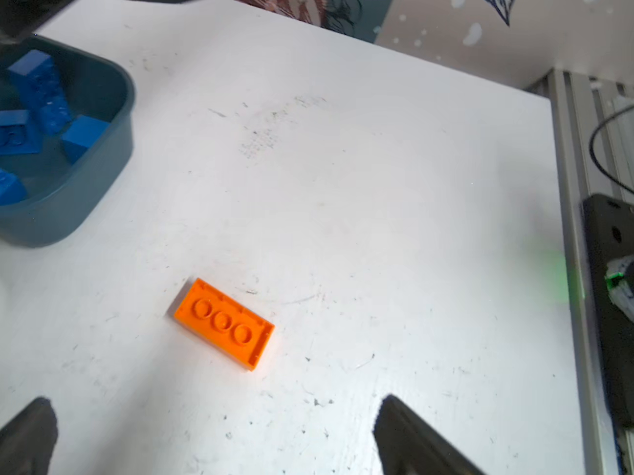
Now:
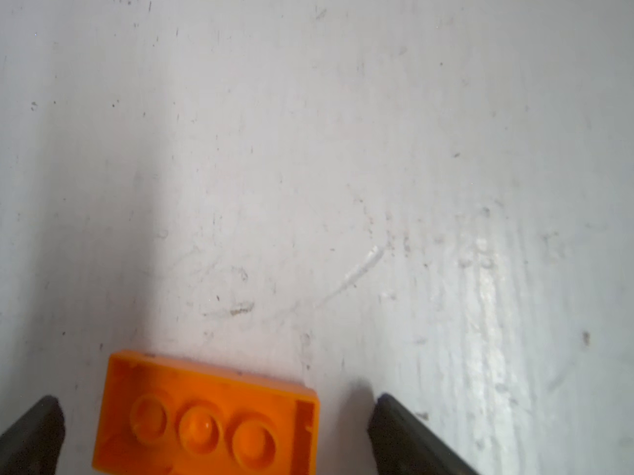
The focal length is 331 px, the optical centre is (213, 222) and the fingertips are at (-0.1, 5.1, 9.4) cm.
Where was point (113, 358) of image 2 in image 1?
[198, 279]
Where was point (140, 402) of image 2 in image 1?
[202, 300]
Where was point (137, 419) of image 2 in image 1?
[198, 306]
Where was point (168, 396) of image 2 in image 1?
[215, 303]
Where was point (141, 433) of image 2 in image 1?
[198, 311]
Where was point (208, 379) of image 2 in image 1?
[233, 304]
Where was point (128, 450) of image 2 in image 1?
[190, 316]
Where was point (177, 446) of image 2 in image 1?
[211, 323]
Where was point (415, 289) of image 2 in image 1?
[320, 314]
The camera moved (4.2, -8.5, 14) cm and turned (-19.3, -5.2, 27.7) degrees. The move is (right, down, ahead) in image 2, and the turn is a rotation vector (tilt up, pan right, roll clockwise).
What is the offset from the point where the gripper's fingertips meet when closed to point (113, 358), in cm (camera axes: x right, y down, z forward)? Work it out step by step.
Match in image 1: (198, 279)
Lens distortion: small
With the camera's turn undone = (198, 279) rotated by (19.3, 5.2, -27.7) degrees = (229, 164)
Parallax in y = 164 - 358 = -194 px
Pixels from centre = 164 - 222 = -58 px
Depth = (focal length * move down - pixels from centre * move ahead) / parallax = (331 * (-8.5) - (-58) * 14) / (-194) = (-2813.5 - (-812)) / (-194) = -2001.5 / (-194) = 10.3 cm
Right of the camera ~ -3.1 cm
Down from the camera ~ 4.0 cm
Offset = (right, down, depth) - fingertips = (-3.1, 4.0, 10.3) - (-0.1, 5.1, 9.4) = (-3.0, -1.1, 0.9) cm
Would closing now pinch that exact spot? maybe
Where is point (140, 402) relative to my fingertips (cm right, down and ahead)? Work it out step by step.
Match in image 1: (202, 300)
Lens distortion: small
With the camera's turn undone = (202, 300) rotated by (19.3, 5.2, -27.7) degrees = (242, 180)
Parallax in y = 180 - 402 = -222 px
Pixels from centre = 180 - 222 = -42 px
Depth = (focal length * move down - pixels from centre * move ahead) / parallax = (331 * (-8.5) - (-42) * 14) / (-222) = (-2813.5 - (-588)) / (-222) = -2225.5 / (-222) = 10.0 cm
Right of the camera ~ -2.2 cm
Down from the camera ~ 5.1 cm
Offset = (right, down, depth) - fingertips = (-2.2, 5.1, 10.0) - (-0.1, 5.1, 9.4) = (-2.1, 0.0, 0.6) cm
Would closing now pinch that exact spot? maybe
